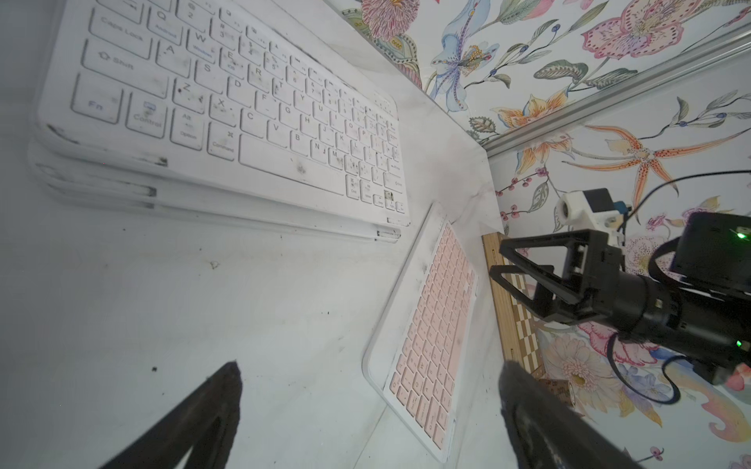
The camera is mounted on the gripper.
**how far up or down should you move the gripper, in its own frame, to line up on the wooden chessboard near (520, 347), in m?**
down by 0.266 metres

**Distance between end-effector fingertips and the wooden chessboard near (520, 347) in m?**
0.430 metres

